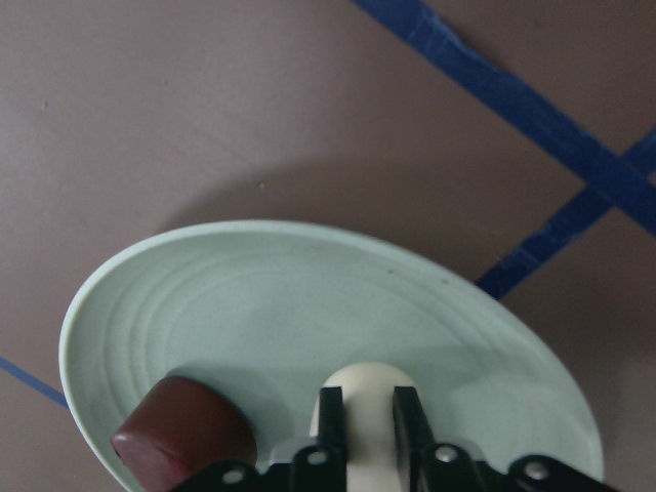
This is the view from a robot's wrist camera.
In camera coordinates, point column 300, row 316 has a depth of 17.0 centimetres.
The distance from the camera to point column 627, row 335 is 14.7 centimetres.
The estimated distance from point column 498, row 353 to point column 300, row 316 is 6.8 centimetres.
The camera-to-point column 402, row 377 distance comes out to 16.8 centimetres.
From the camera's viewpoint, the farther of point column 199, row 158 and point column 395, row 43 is point column 199, row 158.
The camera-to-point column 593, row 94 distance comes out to 11.5 centimetres.
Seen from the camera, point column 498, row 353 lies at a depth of 15.4 centimetres.
